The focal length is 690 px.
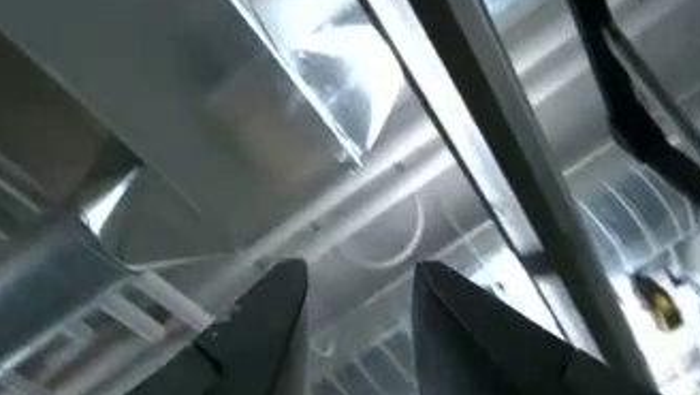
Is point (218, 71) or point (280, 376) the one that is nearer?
point (280, 376)

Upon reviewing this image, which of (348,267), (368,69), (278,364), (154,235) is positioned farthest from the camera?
(348,267)

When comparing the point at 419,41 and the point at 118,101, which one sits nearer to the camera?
the point at 419,41

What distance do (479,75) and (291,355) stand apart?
1.38 m

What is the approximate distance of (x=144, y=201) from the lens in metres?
1.86

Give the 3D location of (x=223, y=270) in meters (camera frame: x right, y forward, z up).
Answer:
(-0.422, 2.271, -0.238)

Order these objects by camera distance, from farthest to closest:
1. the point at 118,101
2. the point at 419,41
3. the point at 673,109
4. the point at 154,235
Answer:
the point at 154,235 > the point at 118,101 > the point at 419,41 > the point at 673,109

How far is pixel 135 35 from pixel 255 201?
23.65 inches

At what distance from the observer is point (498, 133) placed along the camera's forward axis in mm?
1525

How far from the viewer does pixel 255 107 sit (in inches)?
68.20

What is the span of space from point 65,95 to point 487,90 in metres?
1.03

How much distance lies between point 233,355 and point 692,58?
119.01 inches

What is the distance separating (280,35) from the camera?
1655mm

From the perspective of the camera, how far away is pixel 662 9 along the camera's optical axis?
2.54 metres

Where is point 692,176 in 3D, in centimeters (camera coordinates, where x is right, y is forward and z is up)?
(44.8, 93.2, 2.9)

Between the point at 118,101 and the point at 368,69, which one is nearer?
the point at 118,101

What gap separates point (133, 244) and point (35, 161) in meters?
0.35

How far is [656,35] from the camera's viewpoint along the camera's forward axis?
8.613 ft

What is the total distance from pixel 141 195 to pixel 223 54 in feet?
1.61

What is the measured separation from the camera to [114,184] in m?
1.83

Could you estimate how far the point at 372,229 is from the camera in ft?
7.60

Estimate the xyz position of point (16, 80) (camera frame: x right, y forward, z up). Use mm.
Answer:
(-824, 1643, 289)

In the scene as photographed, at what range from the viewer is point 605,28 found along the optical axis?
0.88m
